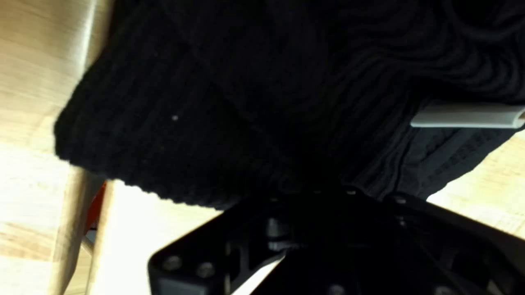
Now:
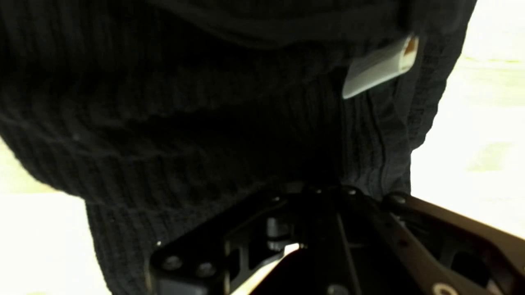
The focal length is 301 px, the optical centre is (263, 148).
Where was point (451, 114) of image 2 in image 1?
out of view
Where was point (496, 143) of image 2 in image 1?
out of view
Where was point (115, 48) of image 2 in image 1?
out of view
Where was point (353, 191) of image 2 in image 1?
on the gripper
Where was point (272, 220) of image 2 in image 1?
on the gripper
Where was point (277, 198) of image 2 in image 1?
on the gripper
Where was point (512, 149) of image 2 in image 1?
out of view
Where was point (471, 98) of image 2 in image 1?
out of view
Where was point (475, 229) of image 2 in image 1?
on the gripper
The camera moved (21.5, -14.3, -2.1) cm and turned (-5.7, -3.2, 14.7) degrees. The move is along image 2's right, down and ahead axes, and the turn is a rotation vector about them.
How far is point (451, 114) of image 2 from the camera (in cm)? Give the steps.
In image 1: out of view, so can't triangulate
Estimated depth ≈ 20.9 cm
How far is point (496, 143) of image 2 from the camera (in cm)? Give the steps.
In image 1: out of view, so can't triangulate
Estimated depth ≈ 23.3 cm
